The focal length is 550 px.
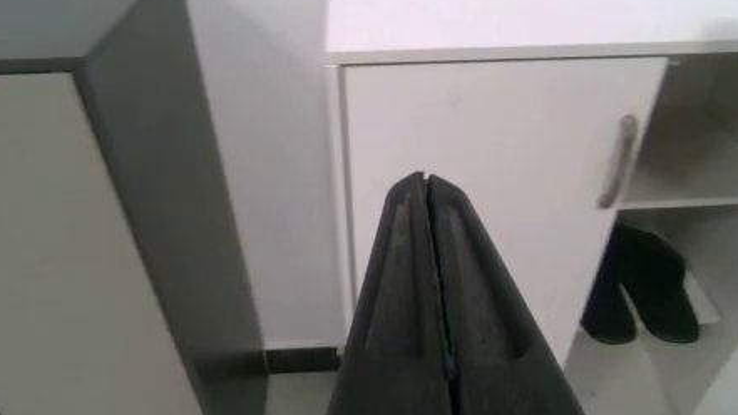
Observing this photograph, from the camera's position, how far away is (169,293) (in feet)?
1.75

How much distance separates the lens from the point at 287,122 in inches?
28.49

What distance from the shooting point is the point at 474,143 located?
0.42 m

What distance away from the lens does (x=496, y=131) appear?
1.378 ft

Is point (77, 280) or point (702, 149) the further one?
point (702, 149)

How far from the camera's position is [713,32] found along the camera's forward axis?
385 mm

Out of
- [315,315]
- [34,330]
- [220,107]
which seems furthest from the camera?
[315,315]

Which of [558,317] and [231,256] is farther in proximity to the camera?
[231,256]

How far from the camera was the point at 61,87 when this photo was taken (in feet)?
1.25

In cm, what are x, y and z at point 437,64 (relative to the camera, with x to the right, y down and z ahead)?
(4.7, -9.8, 38.3)

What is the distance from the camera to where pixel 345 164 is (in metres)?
0.43

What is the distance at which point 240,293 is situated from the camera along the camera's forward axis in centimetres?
82.9

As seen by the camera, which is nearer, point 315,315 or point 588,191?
point 588,191

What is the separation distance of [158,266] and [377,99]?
0.26m

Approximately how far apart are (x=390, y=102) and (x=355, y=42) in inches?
1.90

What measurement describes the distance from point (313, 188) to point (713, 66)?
0.55 meters

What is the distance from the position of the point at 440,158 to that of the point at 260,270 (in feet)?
1.75

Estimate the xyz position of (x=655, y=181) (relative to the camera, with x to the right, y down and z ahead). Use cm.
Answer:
(30.4, -2.7, 58.3)

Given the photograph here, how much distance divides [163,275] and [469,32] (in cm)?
34.7

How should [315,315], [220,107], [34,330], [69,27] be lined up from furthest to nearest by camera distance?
[315,315]
[220,107]
[34,330]
[69,27]

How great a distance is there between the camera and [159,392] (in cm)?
61.8

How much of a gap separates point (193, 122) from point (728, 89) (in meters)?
0.65

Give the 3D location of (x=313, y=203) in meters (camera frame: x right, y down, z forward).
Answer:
(-0.081, -0.006, 0.807)
